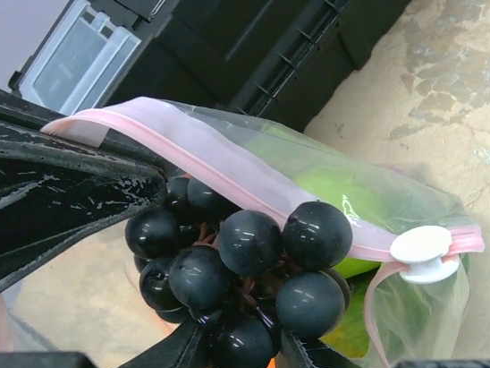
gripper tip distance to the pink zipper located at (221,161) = 0.06 m
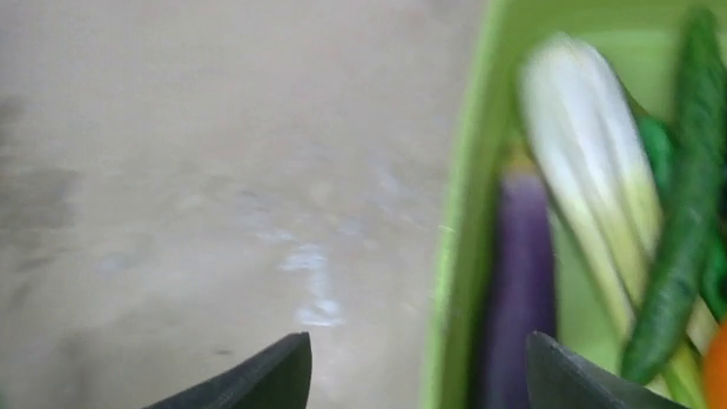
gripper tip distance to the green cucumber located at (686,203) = 0.19 m
